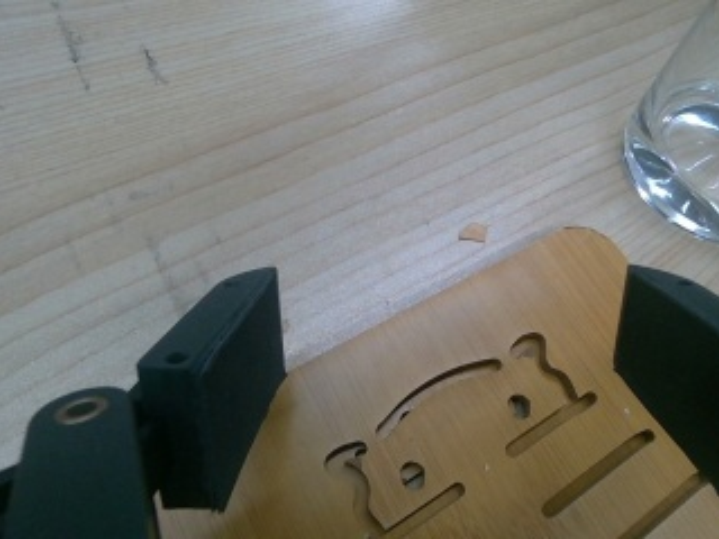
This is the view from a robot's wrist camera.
Q1. Using depth, how far is point (234, 144) from point (639, 290) (inches)? Answer in JSON.
A1. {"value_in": 4.8}

Q2. distance camera point (639, 290)
In inches, please. Answer in JSON.
A2. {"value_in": 3.4}

Q3. Can you tell if point (162, 185) is more than 14 inches away from the camera? Answer in JSON.
A3. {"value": false}

Q4. what is the distance from camera to point (450, 97) minus the distance to point (194, 317)
In inches, please. Answer in JSON.
A4. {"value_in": 3.6}

Q5. Need the farther of point (234, 144) and point (167, 367) from the camera. Answer in JSON.
A5. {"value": "point (234, 144)"}

Q6. If you stretched a string from point (194, 317) straight to point (178, 203), how long would it be (inches)? Answer in JSON.
A6. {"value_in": 3.0}

